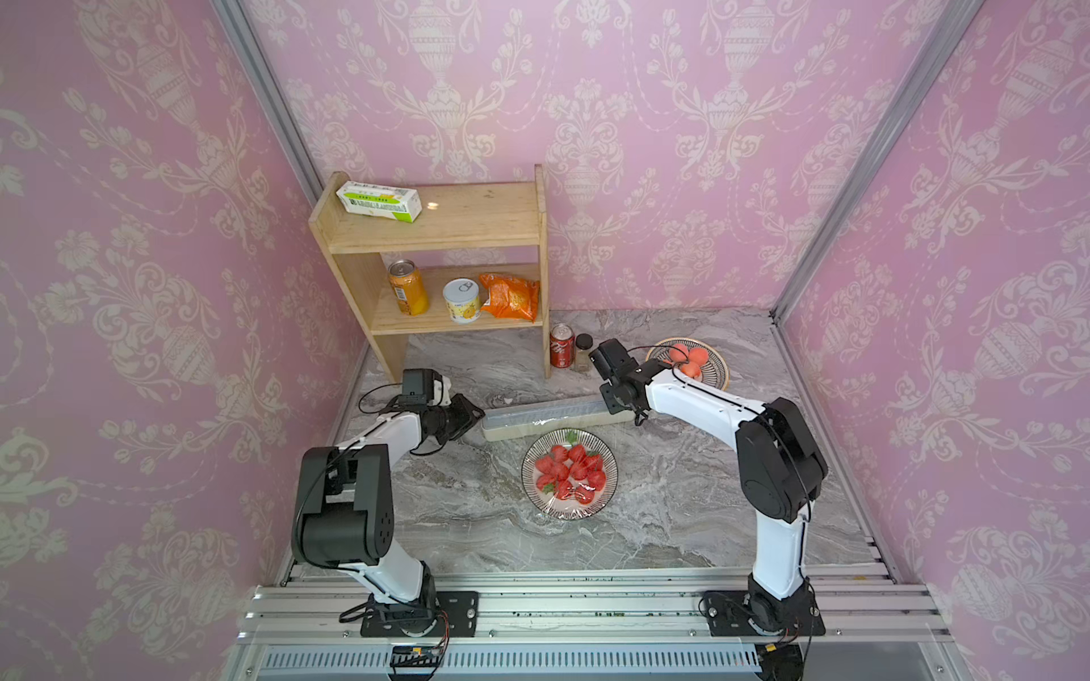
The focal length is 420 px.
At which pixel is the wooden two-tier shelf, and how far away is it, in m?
(355, 243), 0.745 m
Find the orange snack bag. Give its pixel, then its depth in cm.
(508, 298), 89.8 cm
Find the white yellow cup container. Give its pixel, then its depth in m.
(463, 298), 0.880 m
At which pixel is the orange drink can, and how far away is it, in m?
(409, 285), 0.855 m
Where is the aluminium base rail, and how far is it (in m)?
(661, 617), 0.766 m
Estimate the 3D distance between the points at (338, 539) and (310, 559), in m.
0.041
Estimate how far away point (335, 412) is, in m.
1.079
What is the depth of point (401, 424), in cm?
62.9
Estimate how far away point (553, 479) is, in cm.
86.5
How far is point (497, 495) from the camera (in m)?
0.896
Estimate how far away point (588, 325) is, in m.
1.209
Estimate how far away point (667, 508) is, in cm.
87.6
